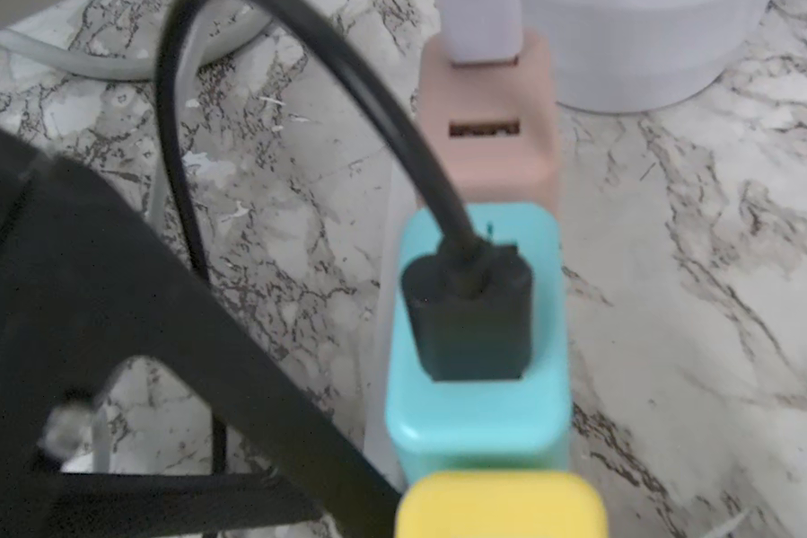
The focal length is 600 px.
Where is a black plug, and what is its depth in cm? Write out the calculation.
Pixel: (494, 308)
Edges: (407, 309), (531, 309)
Span in the image = 531 - 407 = 124 px
Actual span ≈ 1.5 cm
Distance = focal length × actual span / span in the image = 600 × 1.5 / 124 = 7.3 cm
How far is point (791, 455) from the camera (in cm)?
14.8
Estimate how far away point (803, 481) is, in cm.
14.4
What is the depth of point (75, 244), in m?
0.062
